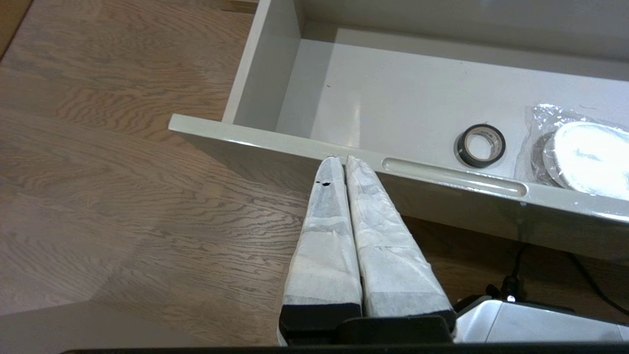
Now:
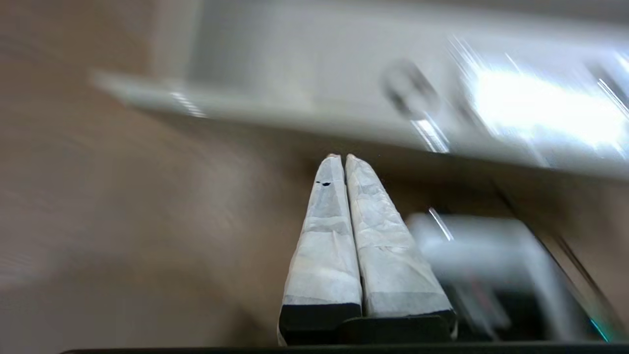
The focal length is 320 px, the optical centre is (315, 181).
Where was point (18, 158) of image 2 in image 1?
[87, 185]
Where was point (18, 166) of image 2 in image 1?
[86, 192]
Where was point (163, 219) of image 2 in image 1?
[205, 257]
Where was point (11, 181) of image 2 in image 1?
[78, 205]
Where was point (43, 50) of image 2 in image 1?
[127, 92]
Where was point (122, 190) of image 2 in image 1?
[170, 224]
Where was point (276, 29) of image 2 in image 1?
[337, 78]
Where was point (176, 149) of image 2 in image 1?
[226, 188]
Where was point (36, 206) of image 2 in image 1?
[93, 230]
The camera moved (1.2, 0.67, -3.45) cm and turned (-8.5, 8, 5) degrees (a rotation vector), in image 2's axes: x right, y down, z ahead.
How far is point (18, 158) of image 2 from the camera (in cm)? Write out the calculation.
In image 1: (87, 185)
Lens distortion: small
Corrected for the turn = (87, 185) rotated by (8.5, -8, -5) degrees = (10, 159)
Parallax in x = 10 − 18 = -8 px, too small to triangulate
Depth ≈ 98.2 cm
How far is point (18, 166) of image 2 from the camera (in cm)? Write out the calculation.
In image 1: (86, 192)
Lens distortion: small
Corrected for the turn = (86, 192) rotated by (8.5, -8, -5) degrees = (10, 167)
Parallax in x = 10 − 18 = -8 px, too small to triangulate
Depth ≈ 98.0 cm
